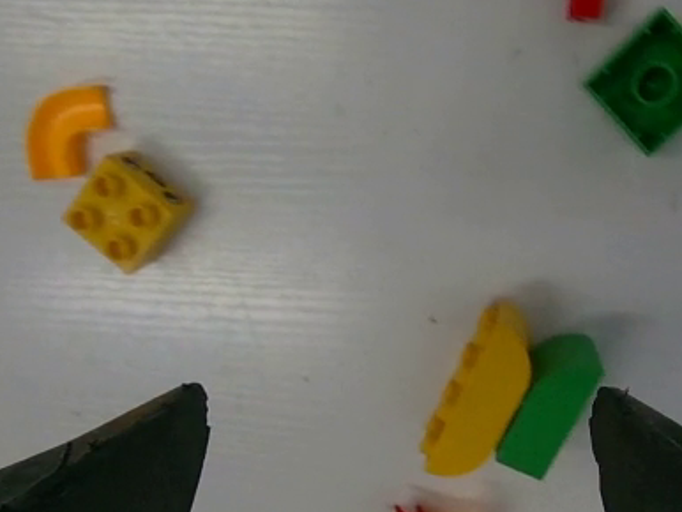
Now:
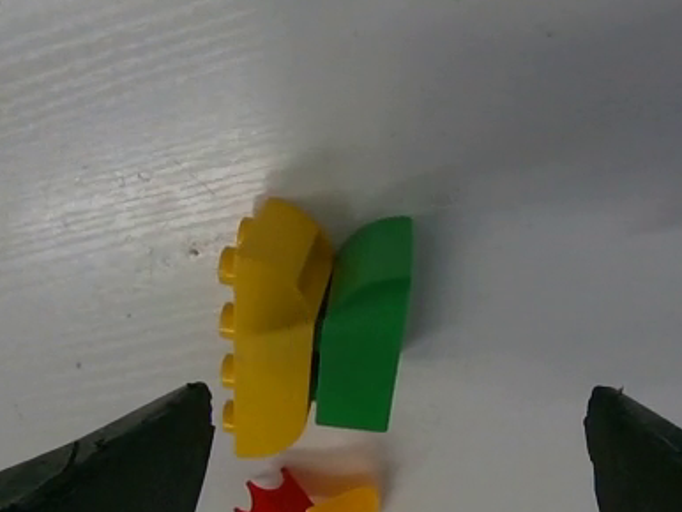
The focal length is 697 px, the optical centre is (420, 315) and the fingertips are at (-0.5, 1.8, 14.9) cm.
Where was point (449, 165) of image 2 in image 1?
[632, 311]
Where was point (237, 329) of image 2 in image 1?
[464, 378]
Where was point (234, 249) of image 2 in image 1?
[486, 324]
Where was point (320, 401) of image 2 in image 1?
[503, 446]
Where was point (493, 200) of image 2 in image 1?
[655, 343]
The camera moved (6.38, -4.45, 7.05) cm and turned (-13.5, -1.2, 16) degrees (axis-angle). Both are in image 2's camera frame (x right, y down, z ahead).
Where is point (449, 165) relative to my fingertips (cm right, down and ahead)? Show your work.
In image 1: (632, 311)
Lens distortion: small
With the camera's turn undone = (632, 311) rotated by (13.5, 1.2, -16) degrees = (623, 81)
Parallax in x = 623 − 449 = 174 px
Pixels from centre = 623 − 420 = 203 px
Depth = (focal length × move right − pixels from centre × move ahead) ÷ parallax = (697 × 6.38 − 203 × 7.05) ÷ 174 = (4446.86 − 1431.15) ÷ 174 = 3015.71 ÷ 174 = 17.3 cm
Right of the camera = (x − centre x) × depth ÷ focal length = (449 − 420) × 17.3 ÷ 697 = 0.7 cm
Down from the camera = (y − centre y) × depth ÷ focal length = (165 − 315) × 17.3 ÷ 697 = -3.7 cm
Offset = (right, down, depth) − fingertips = (0.7, -3.7, 17.3) − (-0.5, 1.8, 14.9) = (1.2, -5.5, 2.4) cm
Would the fingertips close on that exact spot? no
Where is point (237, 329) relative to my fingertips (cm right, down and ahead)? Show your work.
In image 1: (464, 378)
Lens distortion: small
With the camera's turn undone = (464, 378) rotated by (13.5, 1.2, -16) degrees = (472, 198)
Parallax in x = 472 − 237 = 235 px
Pixels from centre = 472 − 420 = 52 px
Depth = (focal length × move right − pixels from centre × move ahead) ÷ parallax = (697 × 6.38 − 52 × 7.05) ÷ 235 = (4446.86 − 366.6) ÷ 235 = 4080.26 ÷ 235 = 17.4 cm
Right of the camera = (x − centre x) × depth ÷ focal length = (237 − 420) × 17.4 ÷ 697 = -4.6 cm
Down from the camera = (y − centre y) × depth ÷ focal length = (329 − 315) × 17.4 ÷ 697 = 0.3 cm
Offset = (right, down, depth) − fingertips = (-4.6, 0.3, 17.4) − (-0.5, 1.8, 14.9) = (-4.1, -1.5, 2.5) cm
Would the fingertips close on that exact spot? no
